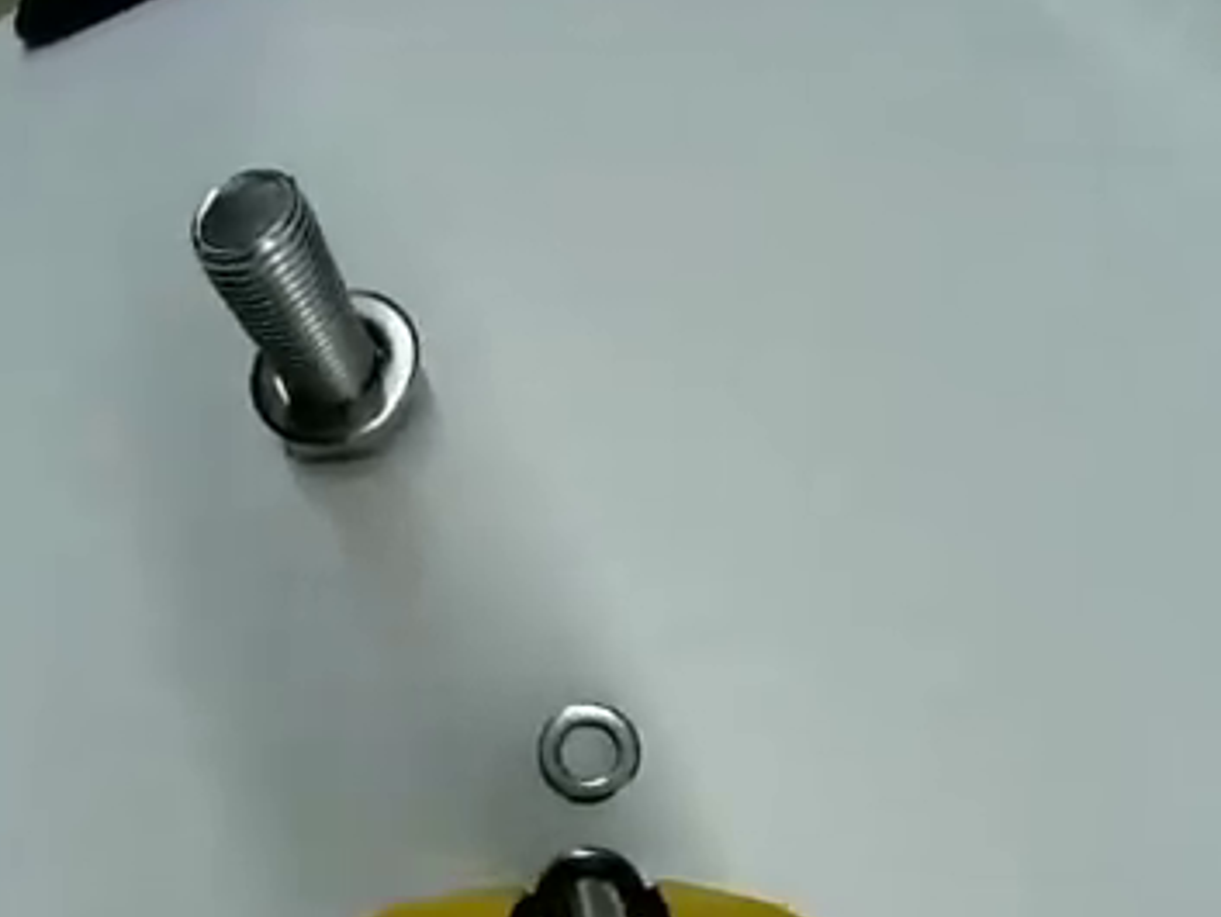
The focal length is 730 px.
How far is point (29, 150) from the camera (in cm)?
18.8
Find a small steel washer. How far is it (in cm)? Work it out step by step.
Pixel: (586, 718)
Edge pixels: (537, 752), (638, 752)
Span in the image = 638 - 537 = 101 px
Physical span: about 1.9 cm
Distance = focal length * physical span / span in the image = 730 * 1.9 / 101 = 13.7 cm
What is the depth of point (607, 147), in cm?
17.4
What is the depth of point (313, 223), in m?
0.098
